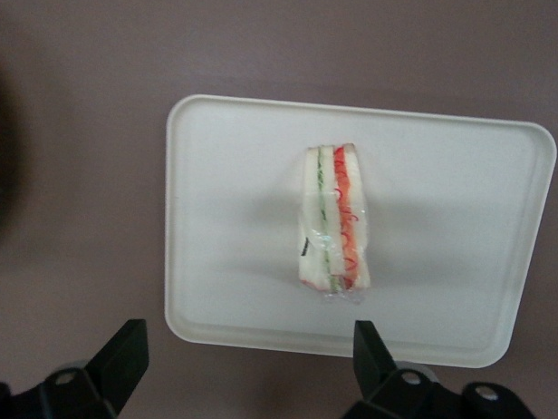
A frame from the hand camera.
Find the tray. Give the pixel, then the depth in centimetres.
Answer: (232, 170), 35.6 cm
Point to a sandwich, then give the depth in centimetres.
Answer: (336, 220), 32.1 cm
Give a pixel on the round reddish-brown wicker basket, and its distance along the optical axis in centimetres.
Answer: No round reddish-brown wicker basket in view.
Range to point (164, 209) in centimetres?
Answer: 36.9 cm.
